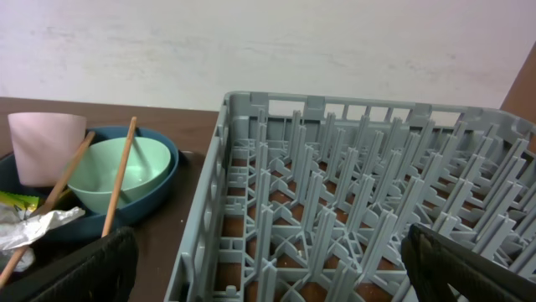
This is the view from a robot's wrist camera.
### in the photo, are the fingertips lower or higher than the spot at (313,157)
Lower

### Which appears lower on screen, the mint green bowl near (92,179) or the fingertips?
The fingertips

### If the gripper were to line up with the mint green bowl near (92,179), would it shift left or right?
left

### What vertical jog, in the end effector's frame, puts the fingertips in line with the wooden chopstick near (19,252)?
Down by 0.089 m

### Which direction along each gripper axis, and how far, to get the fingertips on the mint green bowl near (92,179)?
Left by 0.224 m, down by 0.108 m, forward by 0.227 m

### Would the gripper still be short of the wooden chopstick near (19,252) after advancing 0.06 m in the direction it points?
Yes

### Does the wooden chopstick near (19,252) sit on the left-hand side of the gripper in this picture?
Yes

